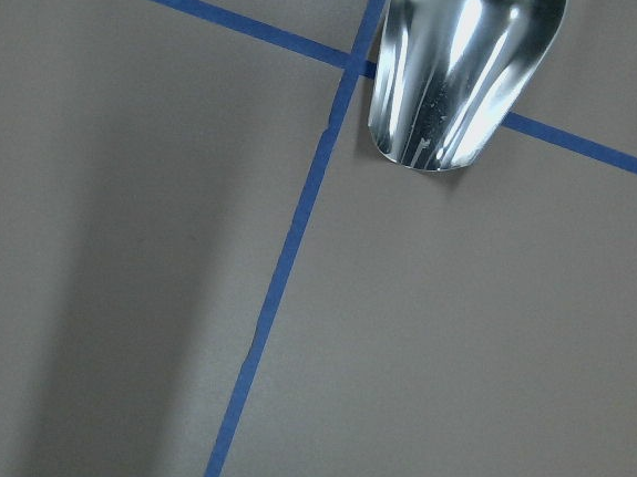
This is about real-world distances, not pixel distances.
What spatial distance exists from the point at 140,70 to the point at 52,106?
0.196 ft

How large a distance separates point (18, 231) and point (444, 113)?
0.28m

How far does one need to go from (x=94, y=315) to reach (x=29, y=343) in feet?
0.15

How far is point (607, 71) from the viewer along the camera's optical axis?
0.33m

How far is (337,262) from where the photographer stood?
0.34 m

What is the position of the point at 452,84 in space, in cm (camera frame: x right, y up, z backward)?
(8.0, 9.2, -30.7)

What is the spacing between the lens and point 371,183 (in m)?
0.33

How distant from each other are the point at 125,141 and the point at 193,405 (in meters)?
0.18

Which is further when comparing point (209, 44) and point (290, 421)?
point (290, 421)

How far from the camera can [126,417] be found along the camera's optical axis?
341mm

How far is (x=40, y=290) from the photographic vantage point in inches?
12.91

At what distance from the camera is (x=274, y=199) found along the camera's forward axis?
0.33 meters

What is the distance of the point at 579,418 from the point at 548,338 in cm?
6.3

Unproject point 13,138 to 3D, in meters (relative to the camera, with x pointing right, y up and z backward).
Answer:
(-0.192, 0.063, -0.316)

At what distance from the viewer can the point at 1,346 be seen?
1.084ft

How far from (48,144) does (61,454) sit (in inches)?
8.12

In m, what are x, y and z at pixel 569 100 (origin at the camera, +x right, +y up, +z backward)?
(0.164, 0.090, -0.335)

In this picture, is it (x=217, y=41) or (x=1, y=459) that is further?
(x=1, y=459)

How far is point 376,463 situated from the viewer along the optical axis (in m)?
0.36

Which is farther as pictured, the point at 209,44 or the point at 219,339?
the point at 219,339

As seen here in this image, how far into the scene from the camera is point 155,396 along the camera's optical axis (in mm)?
341
